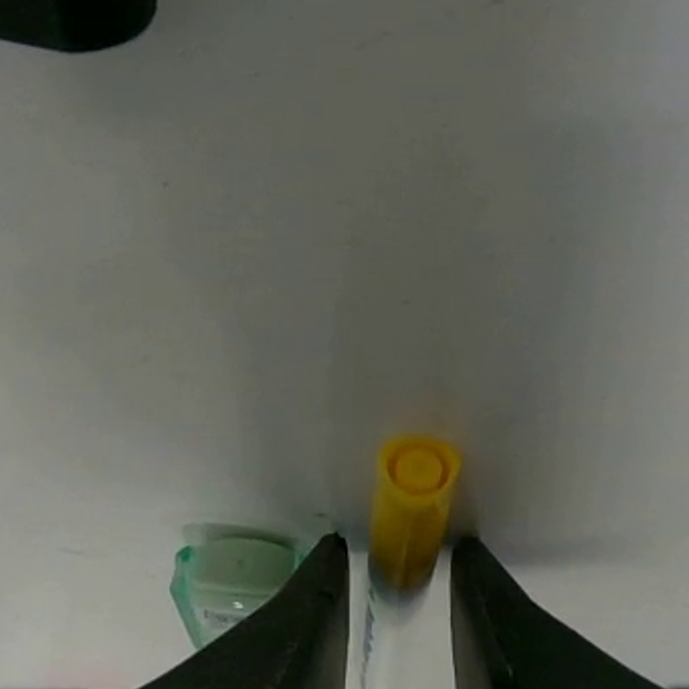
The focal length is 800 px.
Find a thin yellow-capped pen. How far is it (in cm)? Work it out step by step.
Position in the image: (415, 465)
Edges: (372, 508), (446, 517)
Apparent size = sqrt((446 - 372)^2 + (517 - 508)^2) = 75 px
Physical size: about 1.2 cm
Depth = focal length * physical size / apparent size = 800 * 1.2 / 75 = 12.8 cm
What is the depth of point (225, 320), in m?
0.099
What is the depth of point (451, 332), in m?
0.096
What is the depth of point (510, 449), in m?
0.117
